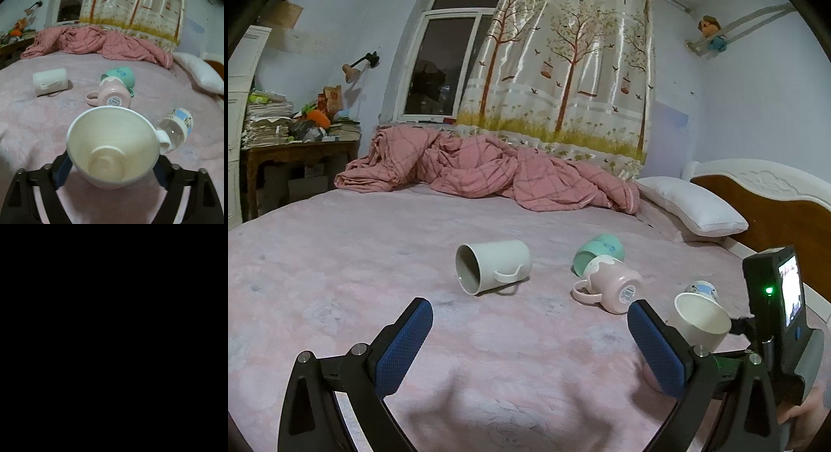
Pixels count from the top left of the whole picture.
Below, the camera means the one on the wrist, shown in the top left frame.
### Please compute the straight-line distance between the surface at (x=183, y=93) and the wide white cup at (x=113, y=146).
It comes to 55.1 cm.

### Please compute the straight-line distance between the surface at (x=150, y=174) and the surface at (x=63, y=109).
It comes to 23.9 cm.

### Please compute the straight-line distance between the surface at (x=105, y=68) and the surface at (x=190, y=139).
It comes to 50.9 cm.

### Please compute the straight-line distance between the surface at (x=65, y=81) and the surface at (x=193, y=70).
It comes to 84.0 cm.

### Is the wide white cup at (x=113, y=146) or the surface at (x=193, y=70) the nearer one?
The wide white cup at (x=113, y=146) is closer to the camera.

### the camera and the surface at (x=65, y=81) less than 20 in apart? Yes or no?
Yes.

